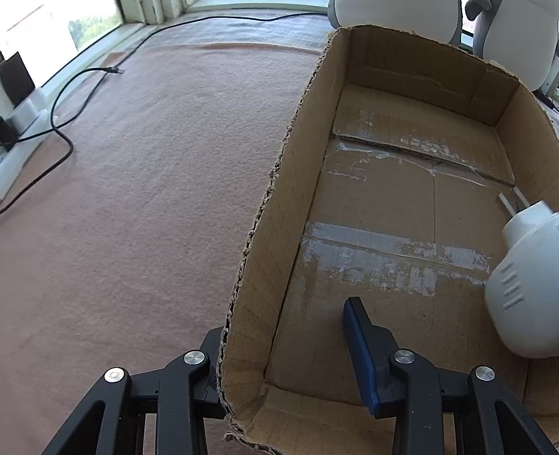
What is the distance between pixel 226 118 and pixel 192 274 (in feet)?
0.425

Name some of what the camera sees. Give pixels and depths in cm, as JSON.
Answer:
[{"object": "open cardboard box", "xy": [416, 212], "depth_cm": 15.1}]

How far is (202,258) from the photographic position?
0.150 m

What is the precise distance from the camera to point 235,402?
2.70 inches

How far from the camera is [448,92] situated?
0.190 m

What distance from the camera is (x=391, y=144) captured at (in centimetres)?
17.7

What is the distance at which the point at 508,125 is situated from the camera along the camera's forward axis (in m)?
0.168

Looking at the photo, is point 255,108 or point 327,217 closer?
point 327,217

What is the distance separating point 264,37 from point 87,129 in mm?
245

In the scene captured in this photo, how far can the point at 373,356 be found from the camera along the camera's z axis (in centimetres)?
7.7

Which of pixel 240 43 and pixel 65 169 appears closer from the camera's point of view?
pixel 65 169

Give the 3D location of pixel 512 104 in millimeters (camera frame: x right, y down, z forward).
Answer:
(201, -111, 158)

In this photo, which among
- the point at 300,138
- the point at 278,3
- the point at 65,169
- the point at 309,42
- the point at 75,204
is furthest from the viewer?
the point at 278,3

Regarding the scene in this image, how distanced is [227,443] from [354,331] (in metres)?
0.084

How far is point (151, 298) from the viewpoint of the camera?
5.48 inches

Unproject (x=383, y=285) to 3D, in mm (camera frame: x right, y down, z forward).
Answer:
(53, 29, 131)

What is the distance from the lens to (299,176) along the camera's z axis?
0.407 ft

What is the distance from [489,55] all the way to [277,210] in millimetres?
384
